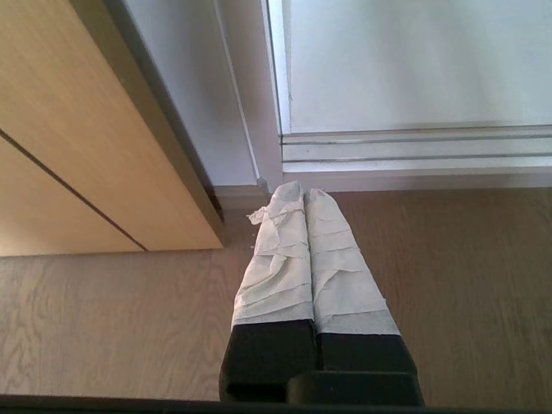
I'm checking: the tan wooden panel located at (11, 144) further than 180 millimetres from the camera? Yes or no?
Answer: yes
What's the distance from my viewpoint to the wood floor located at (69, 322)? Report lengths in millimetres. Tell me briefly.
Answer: Maybe 710 millimetres.
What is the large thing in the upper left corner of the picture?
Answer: A light wood cabinet or furniture panel
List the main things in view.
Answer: Gripper fingers, wood floor, wooden furniture, white wall, sliding door or window frame
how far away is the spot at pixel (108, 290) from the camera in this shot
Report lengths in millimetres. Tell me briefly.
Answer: Estimated at 731 millimetres.
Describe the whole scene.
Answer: The camera looks down past a black gripper whose two fingers are wrapped in whitish tape and sit close together. Below is a brown wood-look floor, with a light wooden piece of furniture on the left. At the top are a pale wall and a white frame with tracks and a bright panel, like a sliding door or window.
